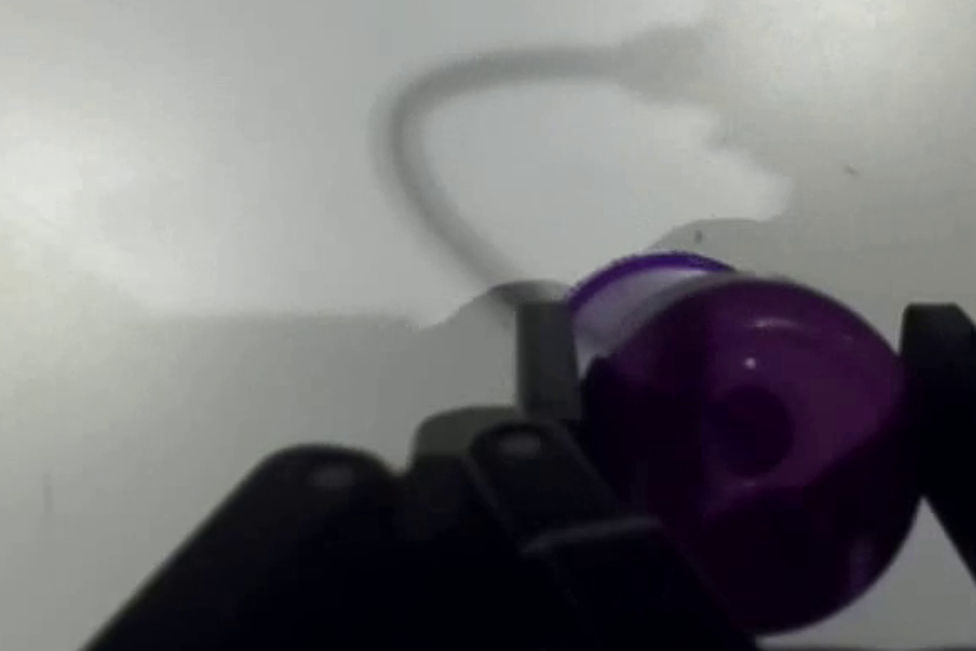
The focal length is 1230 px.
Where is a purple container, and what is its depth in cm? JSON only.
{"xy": [741, 377], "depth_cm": 15.2}
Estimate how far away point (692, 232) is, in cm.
26.4
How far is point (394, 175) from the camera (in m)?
0.260
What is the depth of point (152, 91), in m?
0.256
